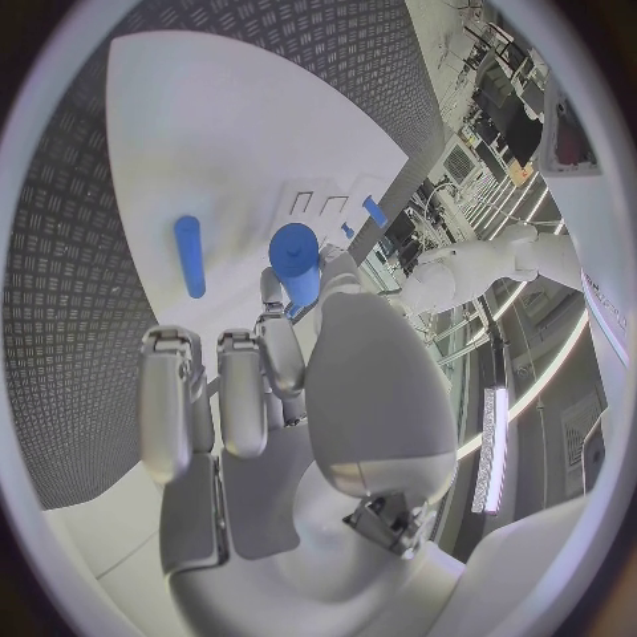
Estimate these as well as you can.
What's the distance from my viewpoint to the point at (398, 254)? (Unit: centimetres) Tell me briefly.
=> The range from the camera to the point at (398, 254) is 175.7 cm.
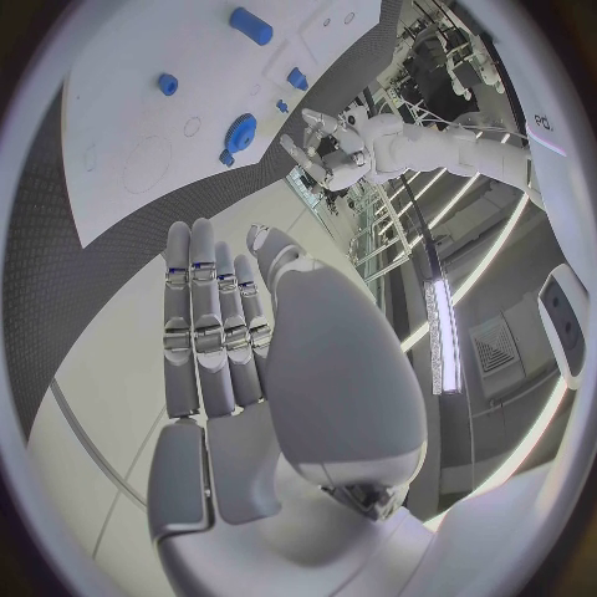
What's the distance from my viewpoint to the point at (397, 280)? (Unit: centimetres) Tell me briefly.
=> The range from the camera to the point at (397, 280) is 219.1 cm.
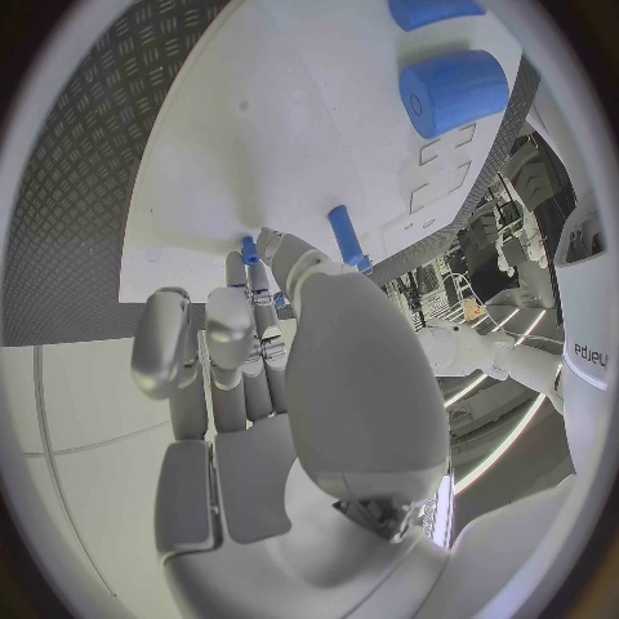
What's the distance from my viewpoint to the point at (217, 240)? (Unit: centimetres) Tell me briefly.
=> The range from the camera to the point at (217, 240) is 12.9 cm.
